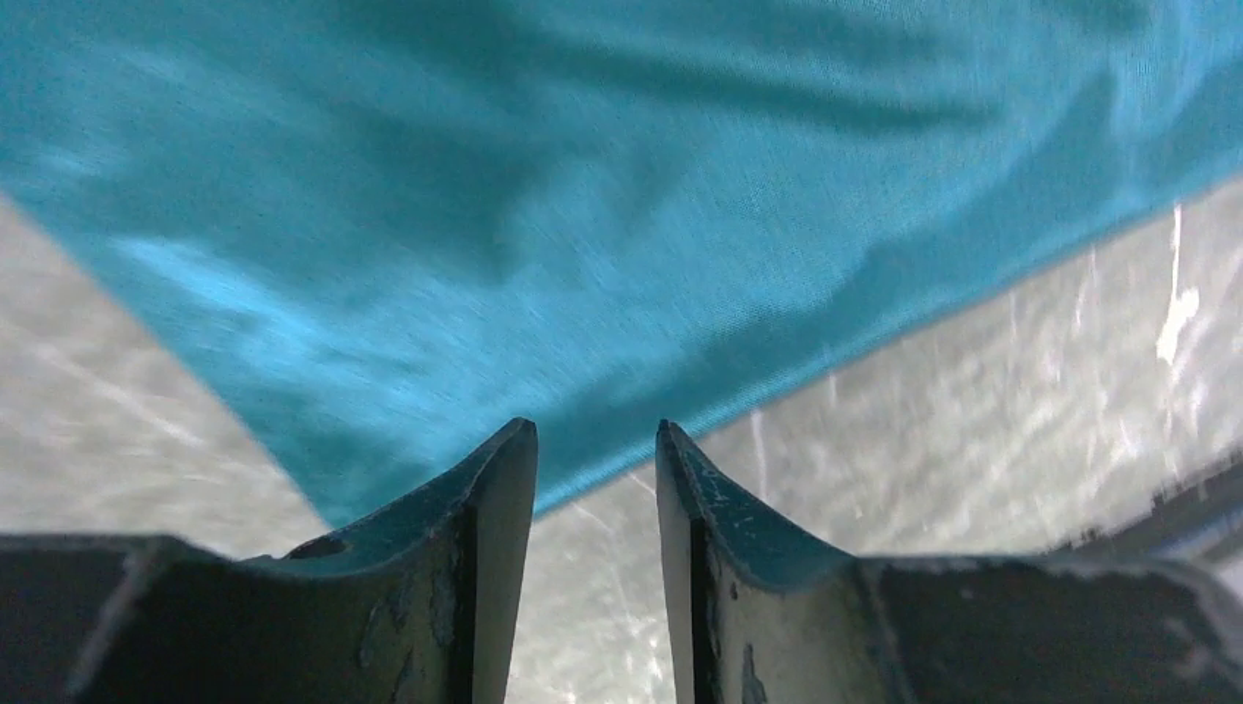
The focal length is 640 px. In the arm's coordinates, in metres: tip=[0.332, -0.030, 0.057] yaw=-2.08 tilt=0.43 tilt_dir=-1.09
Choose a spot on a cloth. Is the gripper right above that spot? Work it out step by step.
Cloth: pixel (450, 213)
Spot straight below the gripper: (561, 332)
Gap right in the picture ≈ -0.028 m
Gap up in the picture ≈ 0.039 m
Picture right, in the arm's axes = (cos(yaw), sin(yaw)) = (cos(-2.08), sin(-2.08)) = (-0.487, -0.873)
Picture up, in the arm's axes = (-sin(yaw), cos(yaw)) = (0.873, -0.487)
Move = gap right × picture right + gap up × picture up = -0.028 × (-0.487, -0.873) + 0.039 × (0.873, -0.487) = (0.048, 0.005) m
Target = tip + move = (0.332, -0.030) + (0.048, 0.005) = (0.380, -0.025) m
Length of the move = √(0.048² + 0.005²) = 0.048 m
Lined up (within 0.02 m)? 0.048 ≥ 0.02, so no
